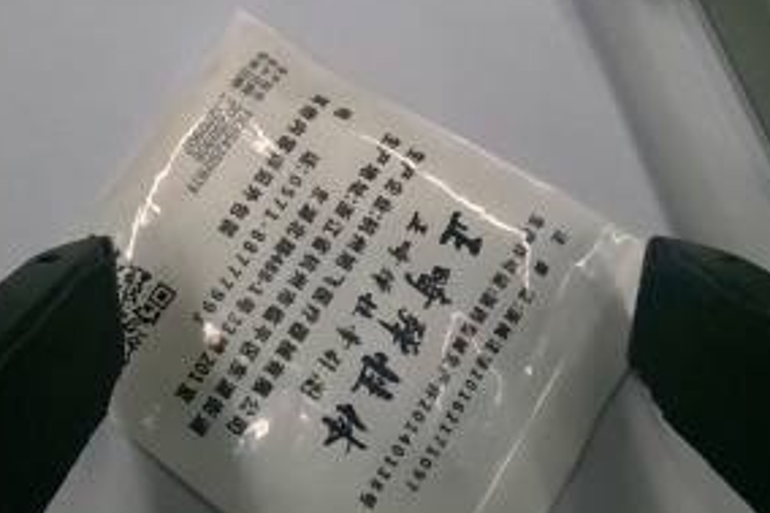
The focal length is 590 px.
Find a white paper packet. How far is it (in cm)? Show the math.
Pixel: (375, 294)
Endpoints: (104, 193), (576, 459)
Size in the image = √((576 - 104)² + (459 - 193)²) = 542 px
Real size ≈ 9.6 cm
Depth = focal length × real size / size in the image = 590 × 9.6 / 542 = 10.5 cm
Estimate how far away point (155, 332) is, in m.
0.104
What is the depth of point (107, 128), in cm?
11.9
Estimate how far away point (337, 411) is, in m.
0.099
